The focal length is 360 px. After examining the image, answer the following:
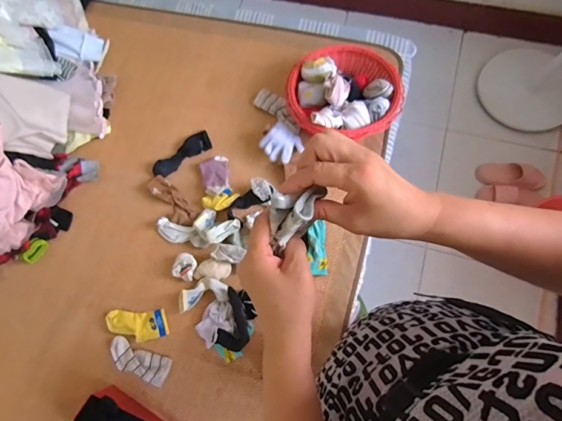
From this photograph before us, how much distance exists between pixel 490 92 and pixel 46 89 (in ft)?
5.21

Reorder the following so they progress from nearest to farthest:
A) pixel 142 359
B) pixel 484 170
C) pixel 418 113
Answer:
pixel 142 359
pixel 484 170
pixel 418 113

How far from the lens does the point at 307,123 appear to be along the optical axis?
35.35 inches

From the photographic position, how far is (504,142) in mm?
1463

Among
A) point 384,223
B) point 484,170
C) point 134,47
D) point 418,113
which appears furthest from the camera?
point 418,113

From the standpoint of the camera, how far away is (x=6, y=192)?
0.84 m

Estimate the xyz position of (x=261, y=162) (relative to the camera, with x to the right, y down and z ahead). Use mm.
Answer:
(-56, -131, 966)

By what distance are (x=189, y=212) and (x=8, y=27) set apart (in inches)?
27.88

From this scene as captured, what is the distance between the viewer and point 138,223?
93.6 centimetres

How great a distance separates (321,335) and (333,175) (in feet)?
1.98

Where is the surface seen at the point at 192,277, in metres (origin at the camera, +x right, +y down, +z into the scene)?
(-0.220, 0.166, 0.864)

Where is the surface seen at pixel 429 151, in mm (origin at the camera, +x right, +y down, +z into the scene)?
(578, -233, 1473)

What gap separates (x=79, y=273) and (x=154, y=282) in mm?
212

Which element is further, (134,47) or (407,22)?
(407,22)

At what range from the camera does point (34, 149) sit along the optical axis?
2.864 feet

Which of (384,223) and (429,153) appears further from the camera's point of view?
(429,153)

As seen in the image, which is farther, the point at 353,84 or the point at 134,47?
the point at 134,47

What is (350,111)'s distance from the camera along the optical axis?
2.891ft

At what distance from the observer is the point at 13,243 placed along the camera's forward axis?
0.84 m

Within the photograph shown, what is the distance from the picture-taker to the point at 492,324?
404 millimetres

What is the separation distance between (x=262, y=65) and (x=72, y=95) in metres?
0.56

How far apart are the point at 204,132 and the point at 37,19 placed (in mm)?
583

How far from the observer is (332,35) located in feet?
3.56
